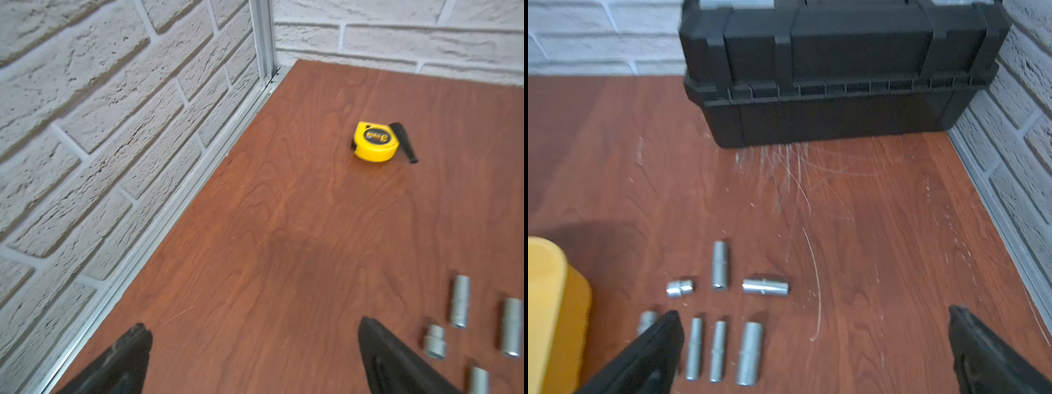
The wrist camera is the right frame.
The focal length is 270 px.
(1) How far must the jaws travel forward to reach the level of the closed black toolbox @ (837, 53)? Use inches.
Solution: 10.9 inches forward.
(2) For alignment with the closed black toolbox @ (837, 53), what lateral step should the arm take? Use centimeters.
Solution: Estimate: 1.8 centimeters to the right.
